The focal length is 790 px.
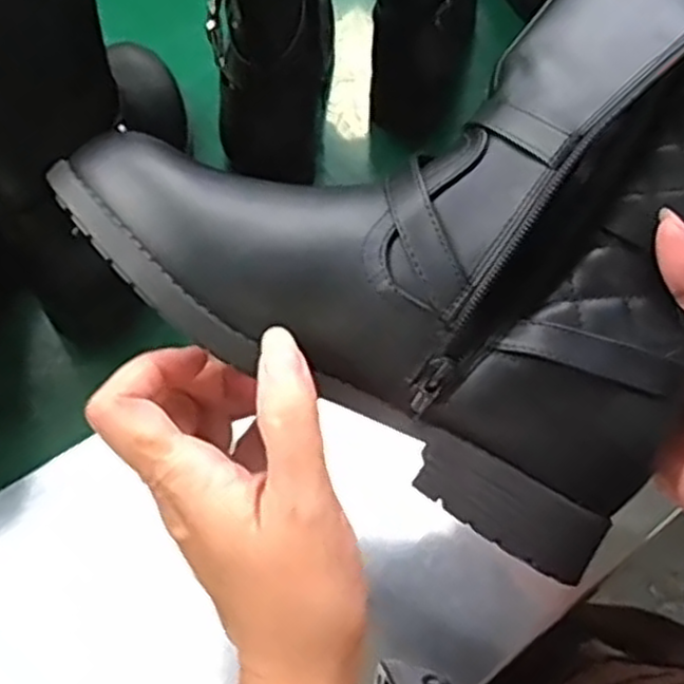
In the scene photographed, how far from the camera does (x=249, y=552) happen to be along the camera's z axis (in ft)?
0.856

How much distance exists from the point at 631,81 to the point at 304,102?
0.322 meters

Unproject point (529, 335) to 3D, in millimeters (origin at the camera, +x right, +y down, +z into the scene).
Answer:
(69, -3, 287)

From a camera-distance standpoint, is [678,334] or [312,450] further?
[678,334]

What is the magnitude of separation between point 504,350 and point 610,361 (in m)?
0.040

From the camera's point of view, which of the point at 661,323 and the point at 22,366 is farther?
the point at 22,366

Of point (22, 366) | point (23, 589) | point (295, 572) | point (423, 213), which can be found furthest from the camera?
point (23, 589)

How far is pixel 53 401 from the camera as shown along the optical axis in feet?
1.745

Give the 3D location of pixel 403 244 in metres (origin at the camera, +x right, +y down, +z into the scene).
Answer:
(0.023, -0.036, 0.286)

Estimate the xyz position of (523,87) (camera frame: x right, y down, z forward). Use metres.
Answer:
(0.072, -0.101, 0.301)

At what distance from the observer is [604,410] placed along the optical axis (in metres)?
0.290

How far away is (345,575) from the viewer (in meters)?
0.259

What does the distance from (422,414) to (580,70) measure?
149mm

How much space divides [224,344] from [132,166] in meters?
0.078

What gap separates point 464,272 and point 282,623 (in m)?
0.132

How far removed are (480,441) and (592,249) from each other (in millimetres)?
86

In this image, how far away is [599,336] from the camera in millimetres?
288

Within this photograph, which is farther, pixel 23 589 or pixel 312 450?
pixel 23 589

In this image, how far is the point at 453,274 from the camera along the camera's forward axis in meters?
0.281

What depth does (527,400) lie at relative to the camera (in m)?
0.290

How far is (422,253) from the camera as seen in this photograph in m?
0.284

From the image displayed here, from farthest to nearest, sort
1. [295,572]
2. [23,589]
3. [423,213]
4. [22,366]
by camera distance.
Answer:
[23,589] → [22,366] → [423,213] → [295,572]

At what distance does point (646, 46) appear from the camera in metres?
0.296
